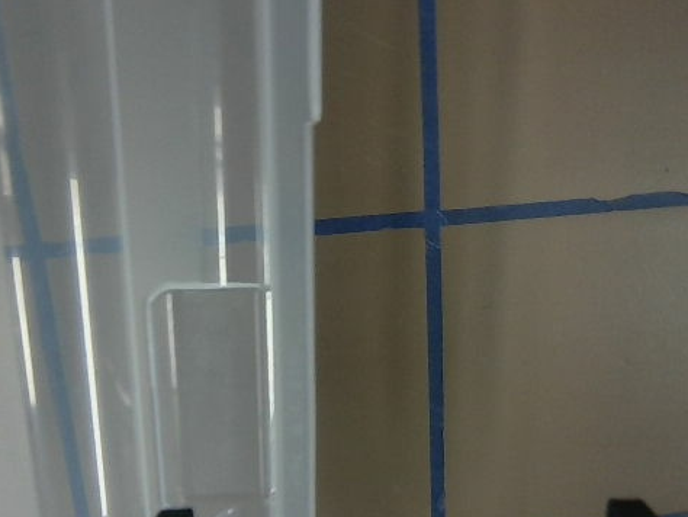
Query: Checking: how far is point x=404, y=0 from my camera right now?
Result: Its depth is about 384 millimetres.
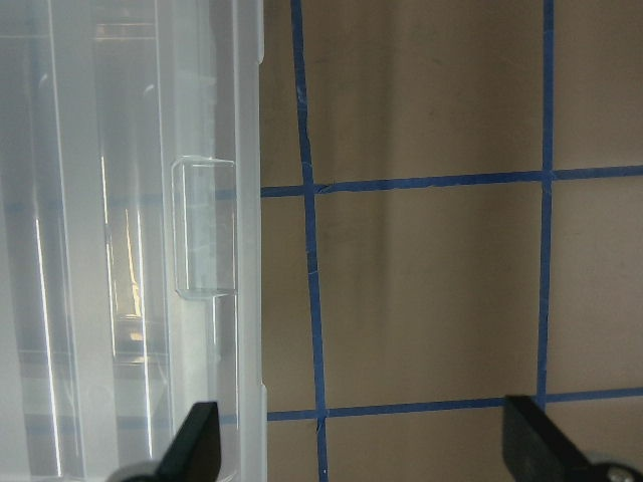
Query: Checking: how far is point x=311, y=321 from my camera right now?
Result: Its depth is about 481 millimetres.
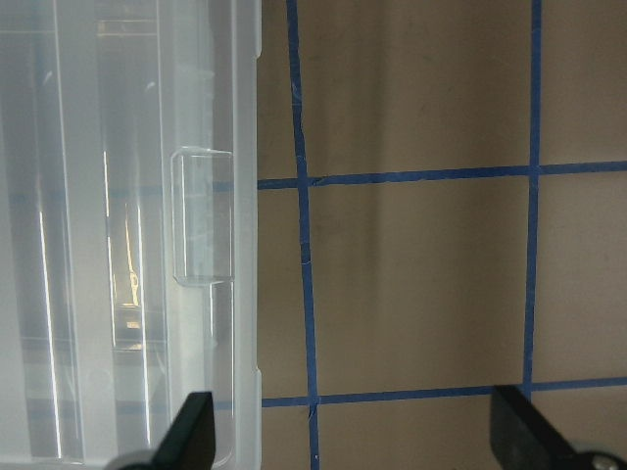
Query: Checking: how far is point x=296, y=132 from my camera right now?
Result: Its depth is about 452 millimetres.
